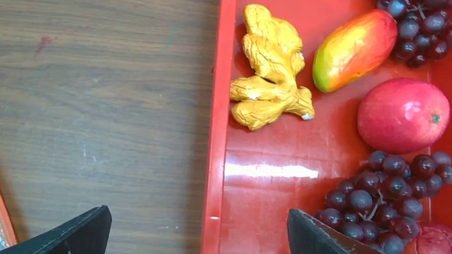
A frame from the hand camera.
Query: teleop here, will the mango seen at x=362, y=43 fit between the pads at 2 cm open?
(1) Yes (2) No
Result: (2) No
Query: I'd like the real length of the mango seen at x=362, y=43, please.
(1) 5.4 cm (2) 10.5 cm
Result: (2) 10.5 cm
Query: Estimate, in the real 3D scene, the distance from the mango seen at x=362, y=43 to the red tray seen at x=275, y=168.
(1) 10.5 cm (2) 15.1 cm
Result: (2) 15.1 cm
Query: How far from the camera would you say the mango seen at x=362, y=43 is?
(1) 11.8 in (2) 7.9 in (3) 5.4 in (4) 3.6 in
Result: (1) 11.8 in
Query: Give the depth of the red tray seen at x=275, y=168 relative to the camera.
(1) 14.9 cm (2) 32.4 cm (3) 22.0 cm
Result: (2) 32.4 cm
